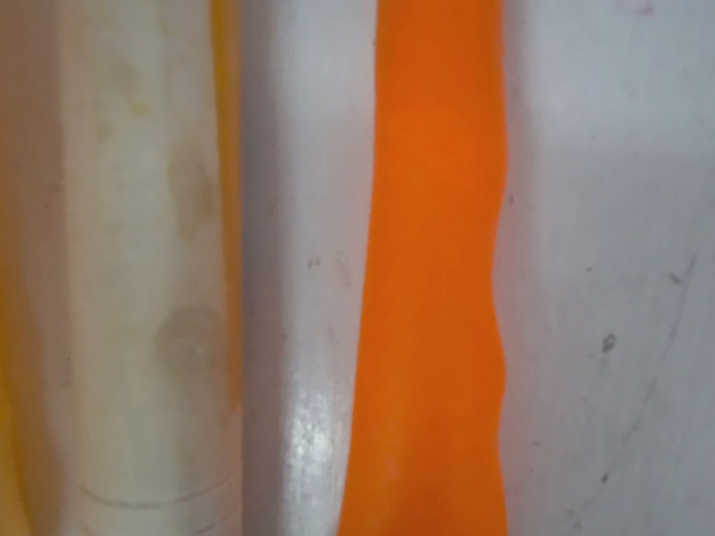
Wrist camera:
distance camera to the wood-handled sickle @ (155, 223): 2.6 inches
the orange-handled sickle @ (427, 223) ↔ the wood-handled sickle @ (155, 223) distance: 1.4 inches
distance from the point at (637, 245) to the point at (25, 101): 3.7 inches
